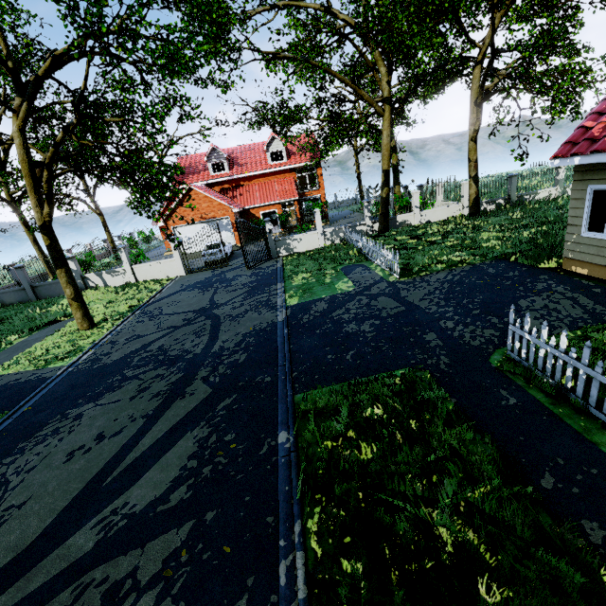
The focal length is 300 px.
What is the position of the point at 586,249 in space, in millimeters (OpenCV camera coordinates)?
(8175, -1542, 8734)

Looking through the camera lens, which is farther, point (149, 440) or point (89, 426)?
point (89, 426)

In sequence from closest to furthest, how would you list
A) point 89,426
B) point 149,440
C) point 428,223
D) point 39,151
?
point 149,440
point 89,426
point 39,151
point 428,223

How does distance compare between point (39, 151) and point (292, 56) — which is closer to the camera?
point (39, 151)

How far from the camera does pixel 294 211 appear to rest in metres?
30.6

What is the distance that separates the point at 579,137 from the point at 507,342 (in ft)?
21.0

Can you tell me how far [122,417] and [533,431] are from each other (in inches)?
303

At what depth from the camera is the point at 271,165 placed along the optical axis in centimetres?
3081

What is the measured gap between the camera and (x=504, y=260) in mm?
11109

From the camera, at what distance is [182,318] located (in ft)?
39.8

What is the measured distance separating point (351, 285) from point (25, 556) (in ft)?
34.6

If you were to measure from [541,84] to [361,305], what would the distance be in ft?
35.4

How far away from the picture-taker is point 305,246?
2050cm

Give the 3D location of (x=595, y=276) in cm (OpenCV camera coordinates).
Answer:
(870, -78, 902)

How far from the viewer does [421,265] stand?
1249 centimetres

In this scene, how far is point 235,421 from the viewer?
19.4 ft

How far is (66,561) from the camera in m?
3.95

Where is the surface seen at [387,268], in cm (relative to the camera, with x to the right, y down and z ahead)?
(354, -144, 1266)

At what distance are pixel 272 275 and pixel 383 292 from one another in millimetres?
7242

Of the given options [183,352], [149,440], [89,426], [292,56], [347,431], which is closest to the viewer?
[347,431]

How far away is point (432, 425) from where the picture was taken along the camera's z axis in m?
4.63

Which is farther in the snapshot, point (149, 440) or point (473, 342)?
point (473, 342)

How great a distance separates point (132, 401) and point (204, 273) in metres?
13.5
